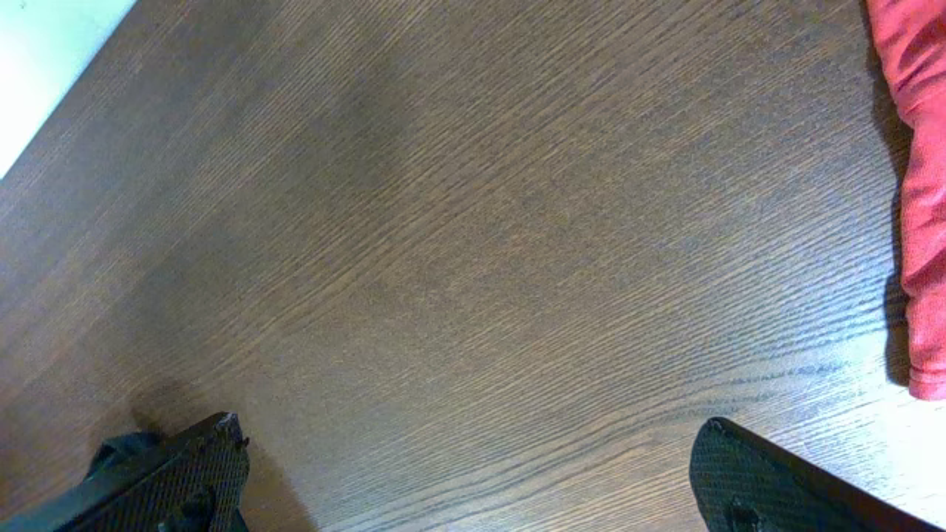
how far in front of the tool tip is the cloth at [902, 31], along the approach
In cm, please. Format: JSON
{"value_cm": 15.1}
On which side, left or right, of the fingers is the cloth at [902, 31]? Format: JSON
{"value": "right"}
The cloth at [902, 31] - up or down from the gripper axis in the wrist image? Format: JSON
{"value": "up"}
